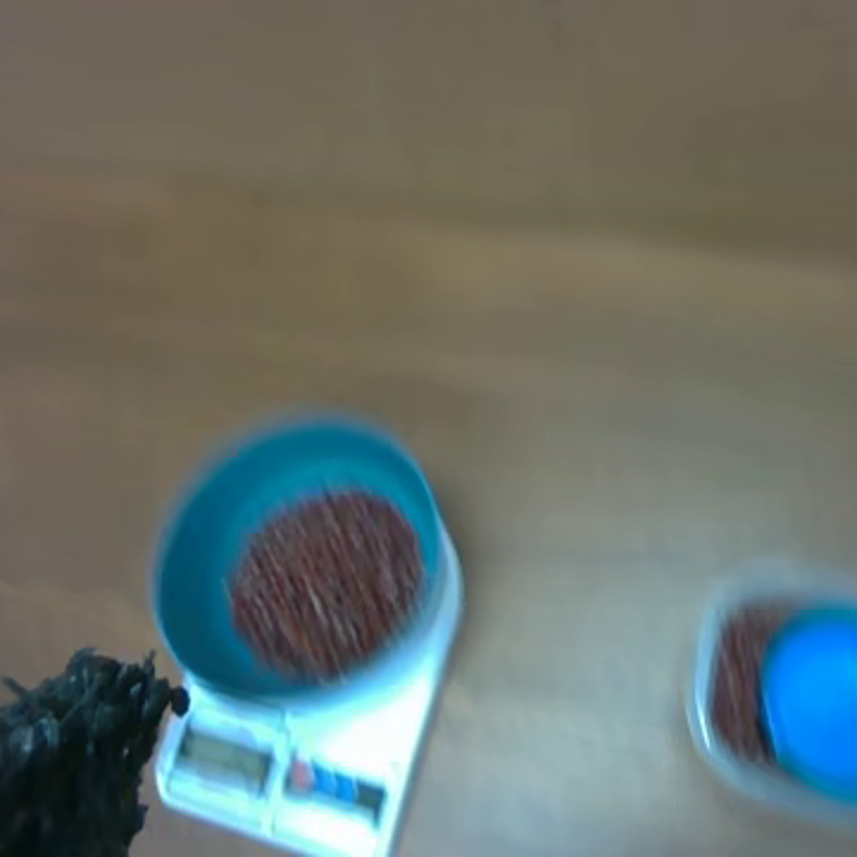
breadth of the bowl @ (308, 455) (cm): 16
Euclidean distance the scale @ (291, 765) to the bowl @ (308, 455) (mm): 187
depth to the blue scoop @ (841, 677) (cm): 43
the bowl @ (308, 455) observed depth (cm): 49
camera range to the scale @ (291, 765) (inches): 18
